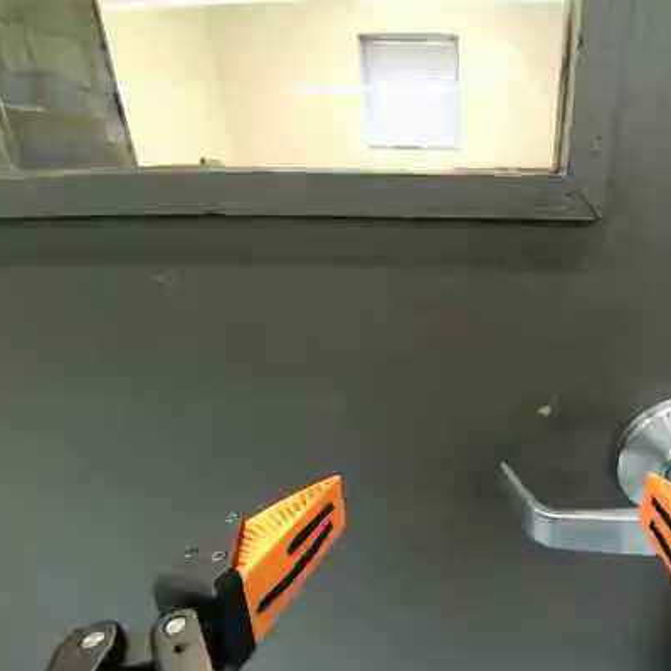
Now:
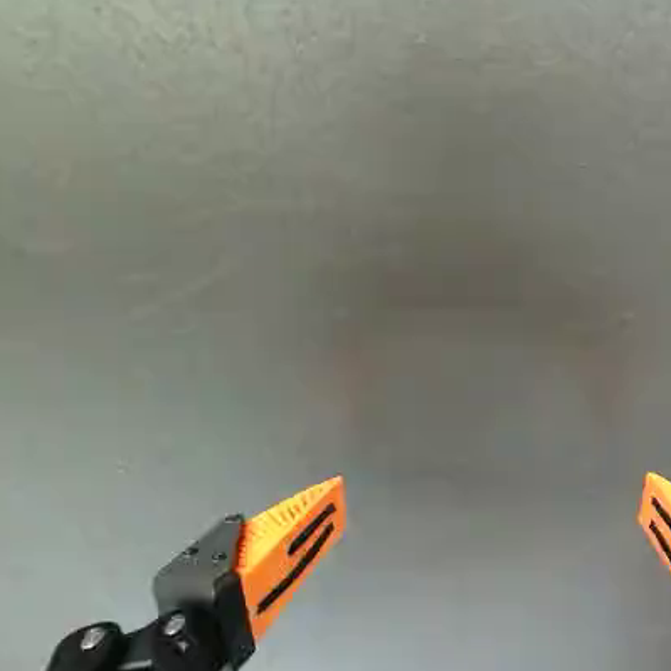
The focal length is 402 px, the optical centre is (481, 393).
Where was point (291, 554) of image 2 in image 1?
on the gripper
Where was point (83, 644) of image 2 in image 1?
on the gripper
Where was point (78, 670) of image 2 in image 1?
on the gripper
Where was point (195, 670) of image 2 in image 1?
on the gripper
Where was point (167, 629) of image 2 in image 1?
on the gripper
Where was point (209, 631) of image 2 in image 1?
on the gripper
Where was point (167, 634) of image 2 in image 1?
on the gripper
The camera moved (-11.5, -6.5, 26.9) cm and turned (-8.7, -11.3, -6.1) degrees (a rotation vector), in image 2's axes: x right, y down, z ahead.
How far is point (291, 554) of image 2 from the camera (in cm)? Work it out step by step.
Same point in image 1: it moves with the camera, so can't triangulate
Depth ≈ 14.4 cm
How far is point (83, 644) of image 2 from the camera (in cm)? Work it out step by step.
Same point in image 1: it moves with the camera, so can't triangulate
Depth ≈ 9.6 cm
